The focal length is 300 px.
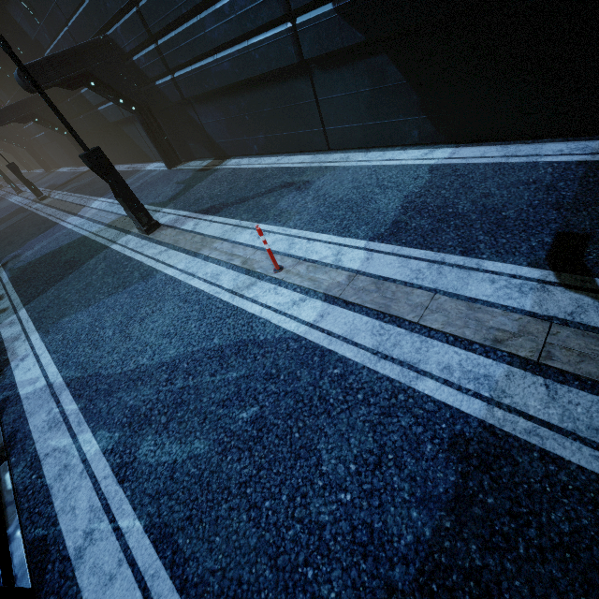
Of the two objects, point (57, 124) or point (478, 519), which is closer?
point (478, 519)

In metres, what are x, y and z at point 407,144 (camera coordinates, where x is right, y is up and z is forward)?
(2.76, 3.95, 7.64)

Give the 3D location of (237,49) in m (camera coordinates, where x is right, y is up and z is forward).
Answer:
(-1.73, 6.97, 8.34)

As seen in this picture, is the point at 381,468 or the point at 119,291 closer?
the point at 381,468

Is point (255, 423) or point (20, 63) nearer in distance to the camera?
point (255, 423)

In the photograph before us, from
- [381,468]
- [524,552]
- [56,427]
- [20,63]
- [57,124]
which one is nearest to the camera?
[524,552]

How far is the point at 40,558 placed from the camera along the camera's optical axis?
3.34 m

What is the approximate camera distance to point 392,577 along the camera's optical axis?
2.33 m

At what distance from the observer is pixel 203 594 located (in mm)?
2639

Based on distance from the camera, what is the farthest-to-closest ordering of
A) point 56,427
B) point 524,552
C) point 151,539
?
point 56,427
point 151,539
point 524,552

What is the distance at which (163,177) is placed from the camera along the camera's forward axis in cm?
1373

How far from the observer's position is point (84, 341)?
6.19 metres

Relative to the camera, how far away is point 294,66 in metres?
7.89

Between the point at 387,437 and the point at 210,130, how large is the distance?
1282 cm

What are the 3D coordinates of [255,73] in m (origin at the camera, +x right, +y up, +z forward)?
(-1.27, 6.43, 8.52)

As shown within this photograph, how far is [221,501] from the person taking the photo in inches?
123

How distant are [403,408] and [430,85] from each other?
6690mm

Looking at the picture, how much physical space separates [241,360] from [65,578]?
2.86 m

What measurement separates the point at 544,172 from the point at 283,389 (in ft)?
18.5

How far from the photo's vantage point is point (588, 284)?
346 cm

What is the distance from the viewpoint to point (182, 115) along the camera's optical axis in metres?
12.3

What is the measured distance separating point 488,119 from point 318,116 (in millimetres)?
4331

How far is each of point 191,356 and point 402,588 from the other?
381 cm
